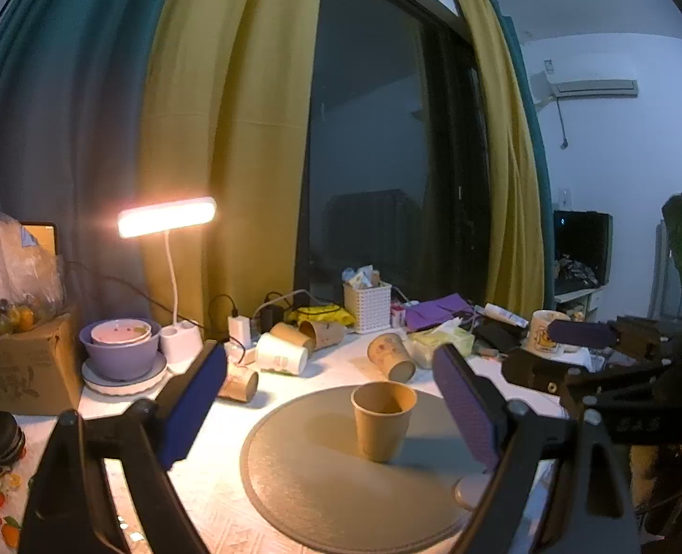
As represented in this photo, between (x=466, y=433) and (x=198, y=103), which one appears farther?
(x=198, y=103)

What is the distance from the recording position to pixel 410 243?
1.206m

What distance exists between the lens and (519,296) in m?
1.109

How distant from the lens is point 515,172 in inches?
42.15

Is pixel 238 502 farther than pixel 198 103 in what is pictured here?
No

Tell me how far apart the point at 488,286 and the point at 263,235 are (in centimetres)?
100.9

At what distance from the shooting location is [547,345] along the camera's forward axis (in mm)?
492

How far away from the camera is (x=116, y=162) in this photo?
0.378 metres

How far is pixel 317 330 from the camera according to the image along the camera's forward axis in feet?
1.966

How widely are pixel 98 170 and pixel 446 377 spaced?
607mm

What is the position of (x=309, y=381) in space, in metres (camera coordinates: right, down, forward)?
(-0.055, 0.186, 0.494)

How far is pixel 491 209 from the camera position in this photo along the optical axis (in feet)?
3.687

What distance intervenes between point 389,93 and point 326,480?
1.313 meters

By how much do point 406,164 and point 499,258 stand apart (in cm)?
57.3

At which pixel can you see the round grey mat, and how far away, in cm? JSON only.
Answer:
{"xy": [310, 494], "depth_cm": 24.0}

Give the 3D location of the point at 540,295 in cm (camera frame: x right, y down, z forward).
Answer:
(88.9, 8.9, 107.5)

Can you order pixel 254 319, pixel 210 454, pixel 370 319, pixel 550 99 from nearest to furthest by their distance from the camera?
1. pixel 210 454
2. pixel 254 319
3. pixel 370 319
4. pixel 550 99

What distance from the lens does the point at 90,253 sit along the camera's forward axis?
0.409m

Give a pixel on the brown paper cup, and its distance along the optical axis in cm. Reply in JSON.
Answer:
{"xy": [382, 420], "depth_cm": 27.0}
